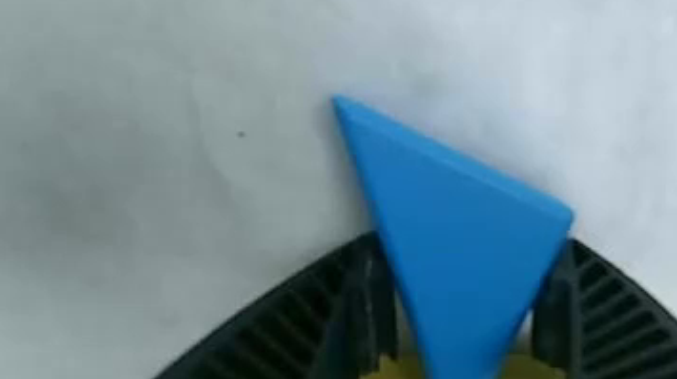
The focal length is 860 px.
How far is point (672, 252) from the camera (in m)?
0.120
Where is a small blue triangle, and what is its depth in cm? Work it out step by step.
Pixel: (475, 239)
Edge pixels: (394, 269), (569, 208)
Apparent size = √((569 − 394)² + (269 − 208)²) = 185 px
Physical size ≈ 2.5 cm
Distance from the camera = focal length × physical size / apparent size = 860 × 2.5 / 185 = 11.6 cm
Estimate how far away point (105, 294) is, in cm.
12.4
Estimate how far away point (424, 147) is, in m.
0.111
